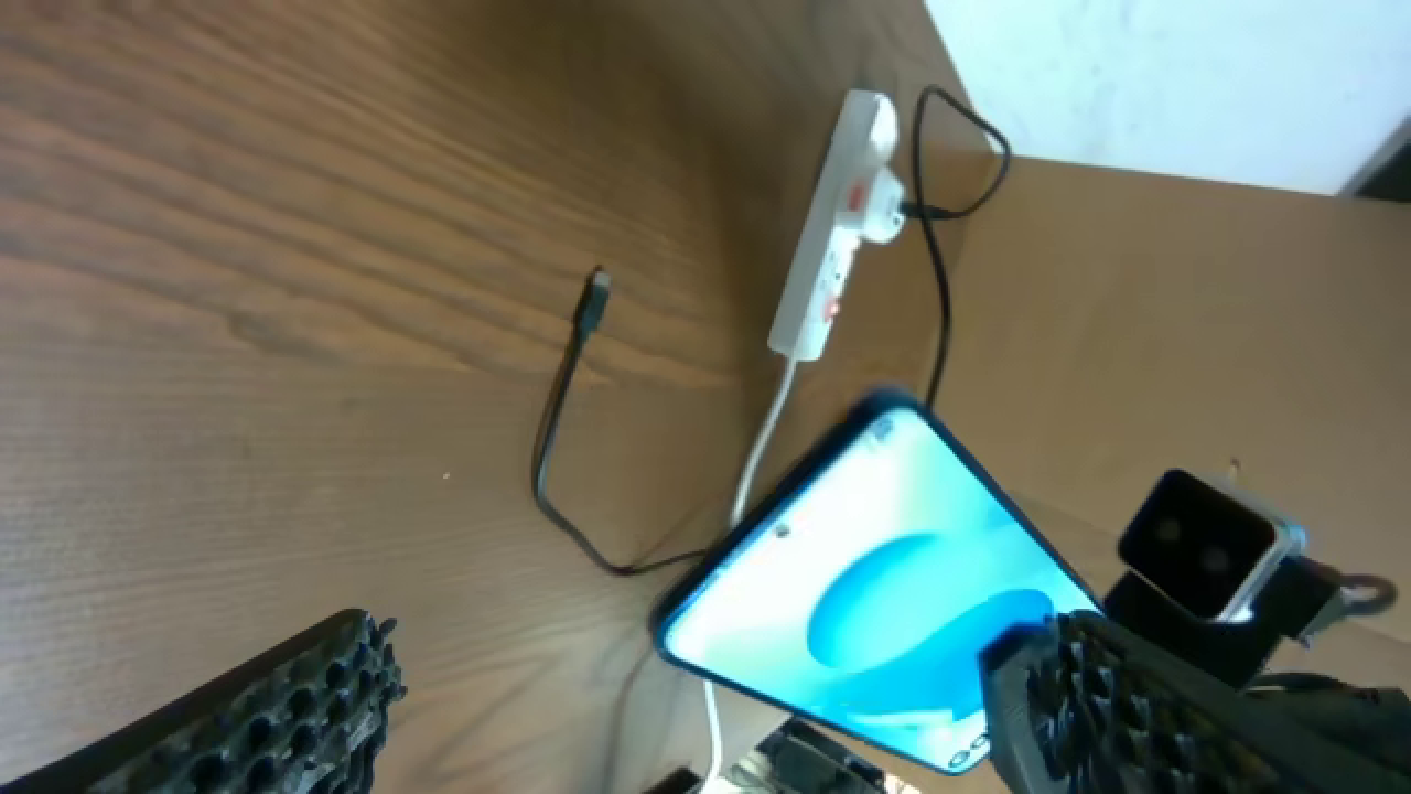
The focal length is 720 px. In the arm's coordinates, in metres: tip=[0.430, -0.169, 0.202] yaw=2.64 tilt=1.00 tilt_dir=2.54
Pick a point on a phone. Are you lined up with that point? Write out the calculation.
Phone: pixel (841, 609)
Spot straight below the gripper: (65, 298)
Offset right in the image ≈ 0.058 m
Offset up in the image ≈ -0.045 m
Image right, in the arm's axes = (cos(yaw), sin(yaw)) = (cos(2.64), sin(2.64)) = (-0.877, 0.481)
Image up, in the arm's axes = (-sin(yaw), cos(yaw)) = (-0.481, -0.877)
Move = offset right × image right + offset up × image up = 0.058 × (-0.877, 0.481) + (-0.045) × (-0.481, -0.877) = (-0.029, 0.067) m
Target = tip + move = (0.430, -0.169) + (-0.029, 0.067) = (0.401, -0.102) m
Distance to move = √((-0.029)² + 0.067²) = 0.073 m
Lined up (within 0.02 m)? 0.073 ≥ 0.02, so no
